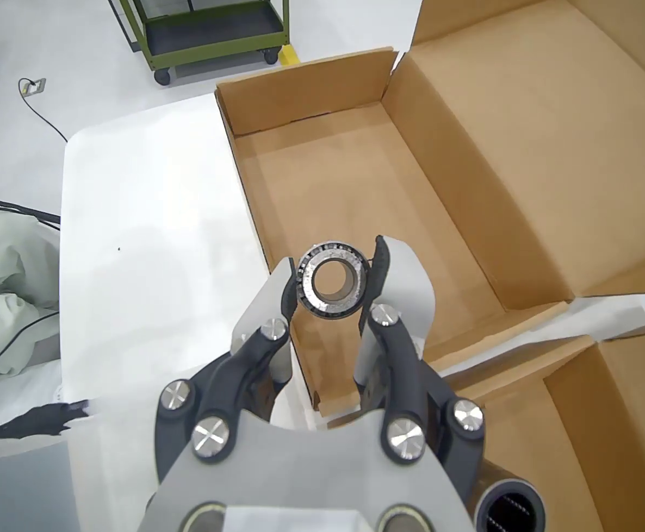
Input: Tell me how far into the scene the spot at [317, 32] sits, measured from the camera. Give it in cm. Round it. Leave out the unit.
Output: 126
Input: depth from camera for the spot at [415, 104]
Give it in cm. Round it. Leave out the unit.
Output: 28
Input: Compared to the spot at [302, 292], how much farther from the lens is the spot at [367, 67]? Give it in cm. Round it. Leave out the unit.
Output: 16
